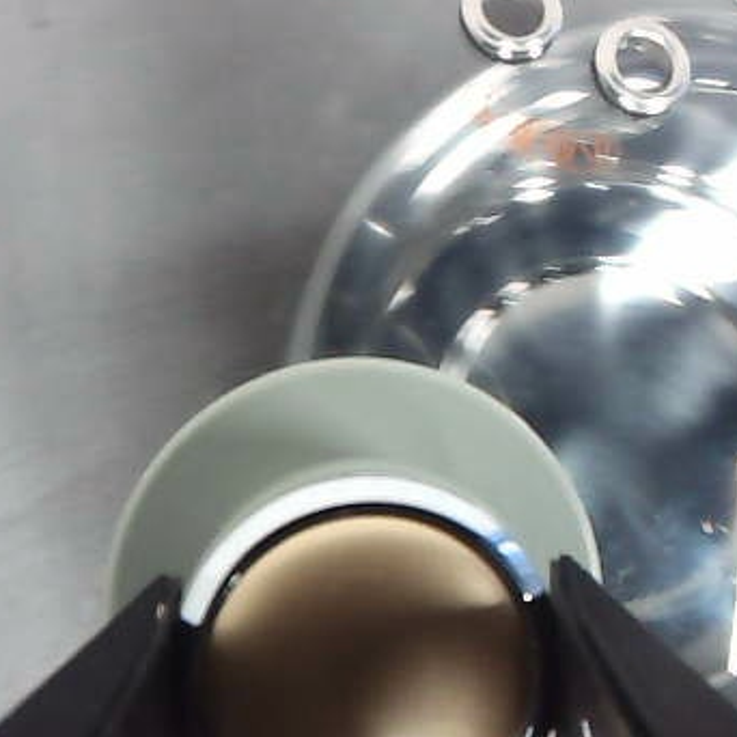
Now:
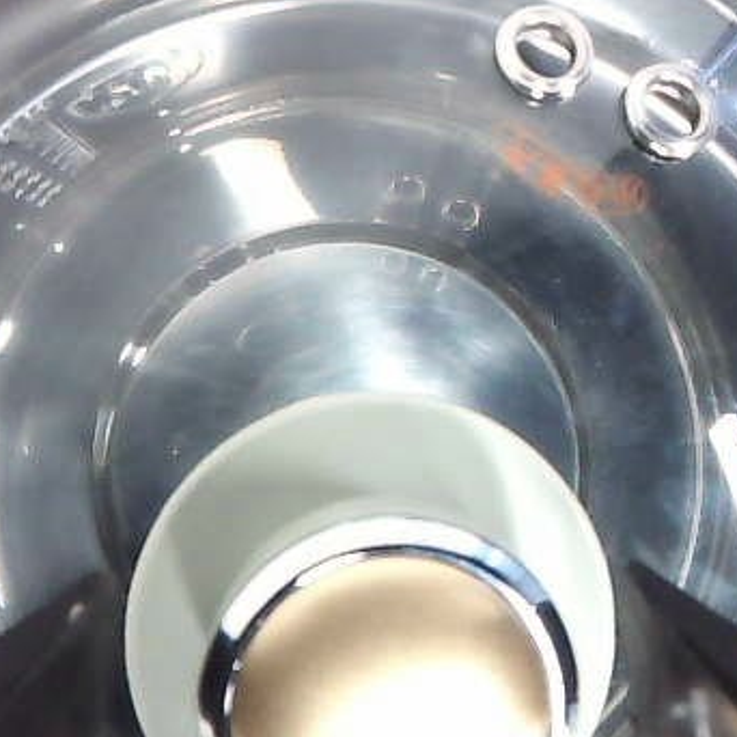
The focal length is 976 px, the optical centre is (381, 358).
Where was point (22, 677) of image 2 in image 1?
on the gripper
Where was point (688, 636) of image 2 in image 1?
on the gripper
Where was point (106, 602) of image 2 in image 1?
on the gripper
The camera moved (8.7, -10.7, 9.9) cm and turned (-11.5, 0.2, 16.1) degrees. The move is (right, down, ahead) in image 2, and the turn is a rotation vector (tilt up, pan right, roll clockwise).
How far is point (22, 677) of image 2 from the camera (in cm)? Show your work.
In image 1: it moves with the camera, so can't triangulate
Estimated depth ~ 9.6 cm
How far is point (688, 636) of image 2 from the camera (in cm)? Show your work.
In image 1: it moves with the camera, so can't triangulate
Estimated depth ~ 10.4 cm
